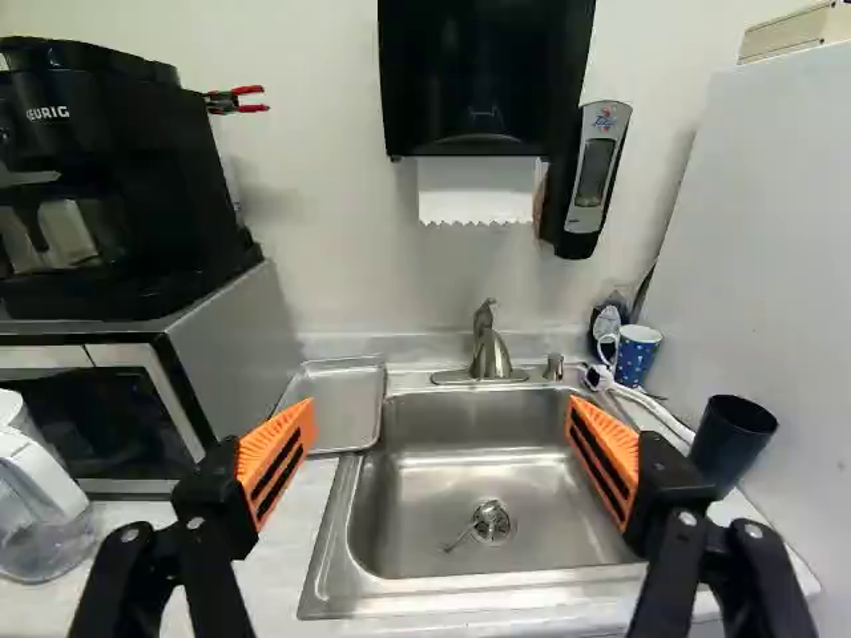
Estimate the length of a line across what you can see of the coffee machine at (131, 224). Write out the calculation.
Actual size ≈ 33.3 cm
Opposite edges: (131, 55), (131, 319)
Apparent size = 319 - 55 = 264 px
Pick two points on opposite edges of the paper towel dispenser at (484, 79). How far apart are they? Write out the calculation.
Actual size ≈ 28.7 cm
Opposite edges: (380, 79), (583, 79)
Apparent size = 583 - 380 = 203 px
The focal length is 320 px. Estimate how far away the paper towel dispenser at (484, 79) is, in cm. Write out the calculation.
Depth = focal length × actual size / apparent size = 320 × 28.7 / 203 = 45.2 cm
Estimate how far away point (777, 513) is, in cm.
48.0
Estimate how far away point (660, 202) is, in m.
0.74
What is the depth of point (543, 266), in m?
0.81
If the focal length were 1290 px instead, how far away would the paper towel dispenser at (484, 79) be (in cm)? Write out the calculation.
Depth = focal length × actual size / apparent size = 1290 × 28.7 / 203 = 182.4 cm
